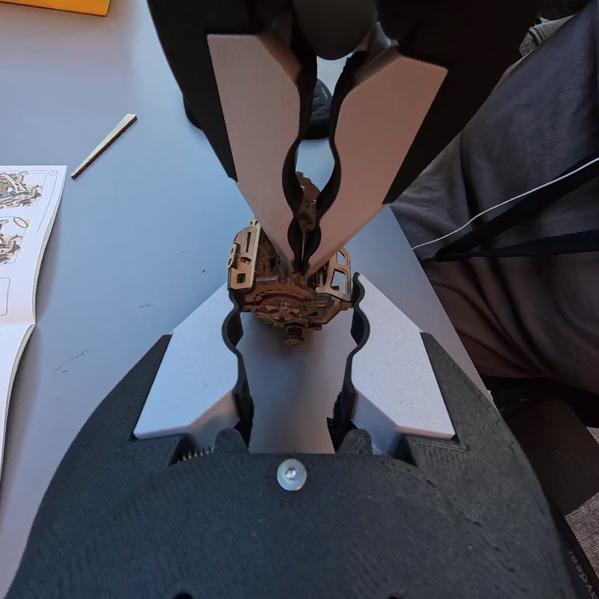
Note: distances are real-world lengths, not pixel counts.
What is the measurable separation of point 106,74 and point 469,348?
1.726 ft

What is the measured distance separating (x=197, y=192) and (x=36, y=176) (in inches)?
5.09

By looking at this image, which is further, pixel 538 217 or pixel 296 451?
pixel 538 217

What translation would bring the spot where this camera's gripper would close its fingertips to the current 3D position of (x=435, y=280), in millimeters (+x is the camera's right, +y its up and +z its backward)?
(151, 6, -127)

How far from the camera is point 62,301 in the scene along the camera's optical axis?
17.0 cm

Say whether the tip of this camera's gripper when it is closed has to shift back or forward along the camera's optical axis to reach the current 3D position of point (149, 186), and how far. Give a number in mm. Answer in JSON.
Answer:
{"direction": "forward", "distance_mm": 75}

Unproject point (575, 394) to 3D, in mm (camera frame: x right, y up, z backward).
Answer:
(376, -129, -342)

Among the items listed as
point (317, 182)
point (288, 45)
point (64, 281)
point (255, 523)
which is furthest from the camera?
point (317, 182)

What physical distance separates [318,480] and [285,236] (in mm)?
92

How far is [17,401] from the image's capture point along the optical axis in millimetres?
141

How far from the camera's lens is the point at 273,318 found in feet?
0.457

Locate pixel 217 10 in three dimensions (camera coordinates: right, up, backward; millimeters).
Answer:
(-20, 70, -61)

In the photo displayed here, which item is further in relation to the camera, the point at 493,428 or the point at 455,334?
the point at 455,334

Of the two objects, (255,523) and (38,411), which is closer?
(255,523)

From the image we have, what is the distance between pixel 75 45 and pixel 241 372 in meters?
0.481

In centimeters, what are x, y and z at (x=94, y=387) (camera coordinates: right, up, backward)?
(-12.3, -5.3, -15.1)

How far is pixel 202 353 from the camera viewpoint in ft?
0.274

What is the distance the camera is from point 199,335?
0.299ft

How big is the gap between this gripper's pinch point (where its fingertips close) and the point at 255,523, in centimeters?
12.1

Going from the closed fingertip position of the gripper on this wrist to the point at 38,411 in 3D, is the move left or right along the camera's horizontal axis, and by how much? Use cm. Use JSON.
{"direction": "left", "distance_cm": 14.6}

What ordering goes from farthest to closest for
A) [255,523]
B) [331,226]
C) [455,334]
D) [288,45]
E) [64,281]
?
[455,334] > [64,281] > [331,226] > [288,45] > [255,523]

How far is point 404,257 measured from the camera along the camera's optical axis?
0.241 metres

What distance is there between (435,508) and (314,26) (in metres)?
0.126

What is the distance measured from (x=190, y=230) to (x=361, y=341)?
0.184 metres

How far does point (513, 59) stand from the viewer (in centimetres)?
6.1

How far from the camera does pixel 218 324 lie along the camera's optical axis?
0.315 feet

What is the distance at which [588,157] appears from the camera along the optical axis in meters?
0.177
